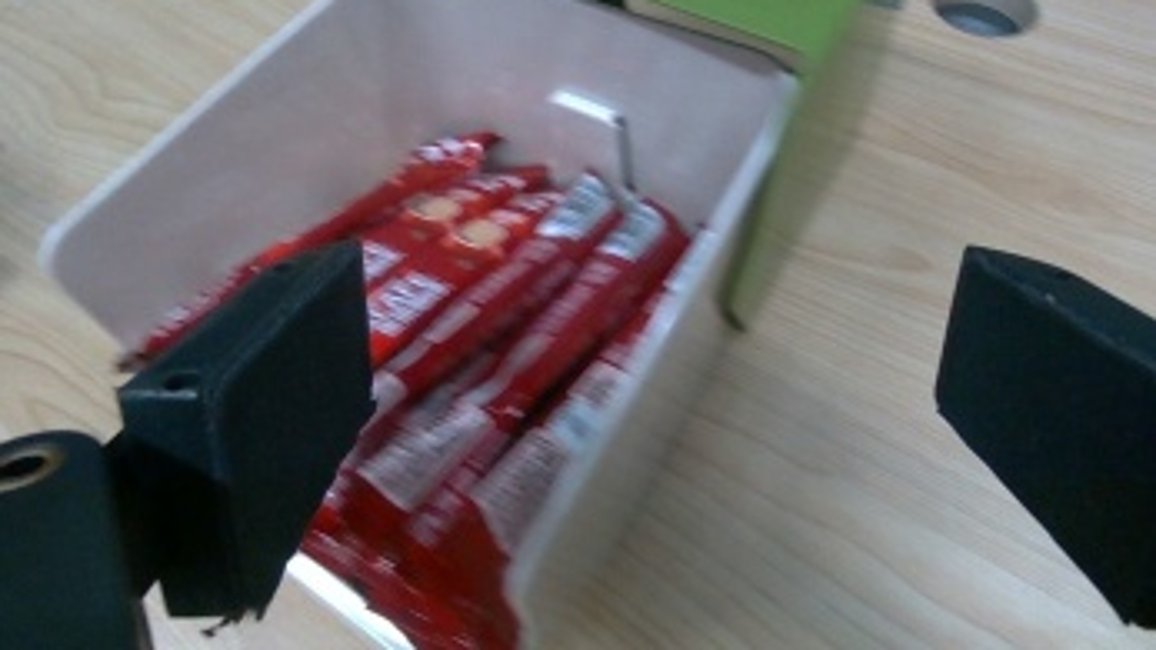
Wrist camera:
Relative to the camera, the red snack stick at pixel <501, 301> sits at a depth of 19.1 cm.
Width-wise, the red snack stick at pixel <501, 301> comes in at 1.5 cm.
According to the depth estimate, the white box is 23.8 cm from the camera.
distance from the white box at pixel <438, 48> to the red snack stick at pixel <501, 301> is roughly 9.6 cm
